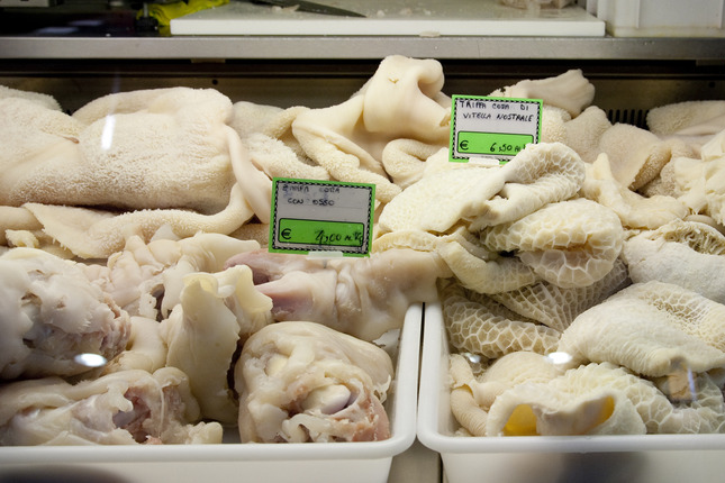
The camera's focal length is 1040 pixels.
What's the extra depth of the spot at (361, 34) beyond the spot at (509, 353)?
It's 8.6 inches deeper.
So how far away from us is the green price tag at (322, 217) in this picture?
That's 33.9 inches.
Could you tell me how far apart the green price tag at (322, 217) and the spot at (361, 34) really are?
Approximately 11.3 inches.
